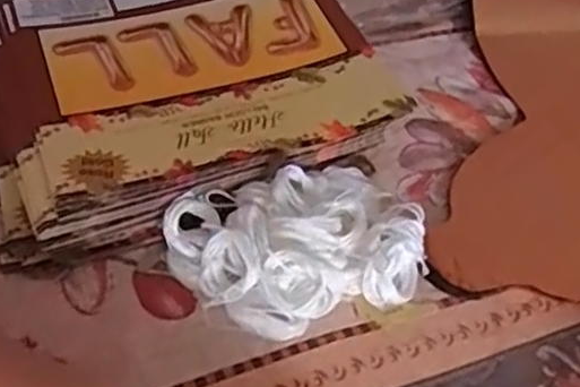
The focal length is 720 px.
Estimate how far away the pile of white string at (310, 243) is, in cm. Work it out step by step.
Edge pixels: (177, 278), (423, 210)
True span ≈ 12.7 cm
Apparent span = √((423 - 177)² + (278 - 210)²) = 255 px
Distance from the camera = focal length · true span / apparent span = 720 · 12.7 / 255 = 35.9 cm
